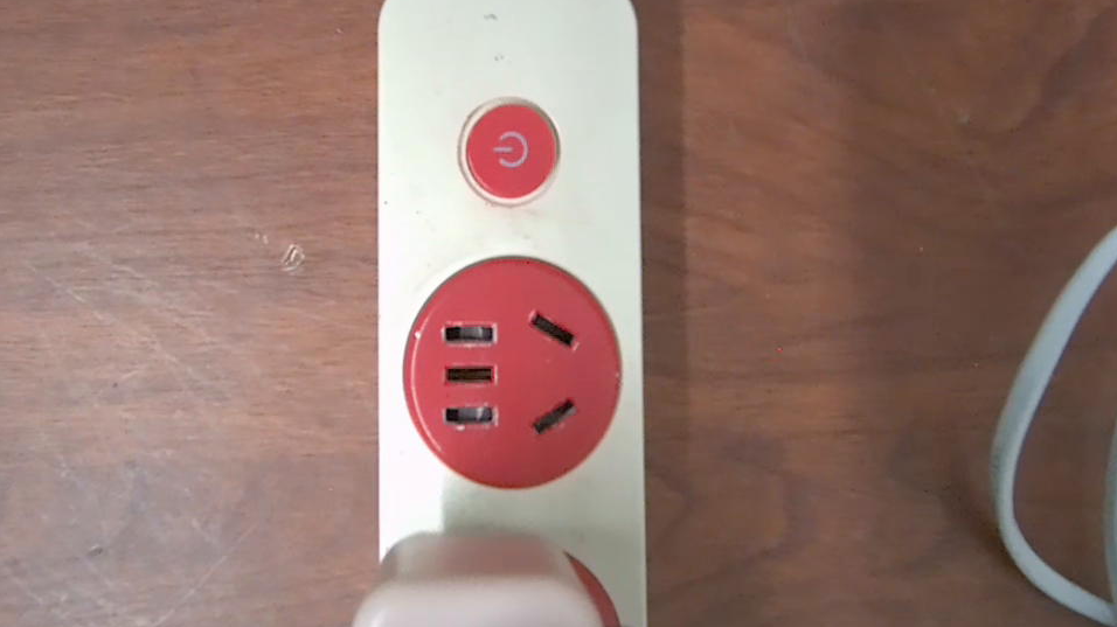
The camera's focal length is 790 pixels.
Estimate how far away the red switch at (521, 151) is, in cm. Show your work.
Real size ≈ 1.6 cm
Endpoints: (463, 151), (557, 151)
Size in pixels = 557 - 463 = 94 px
Depth = focal length × real size / size in pixels = 790 × 1.6 / 94 = 13.4 cm
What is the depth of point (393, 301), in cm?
13.4
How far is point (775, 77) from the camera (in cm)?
16.4
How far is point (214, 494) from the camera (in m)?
0.157
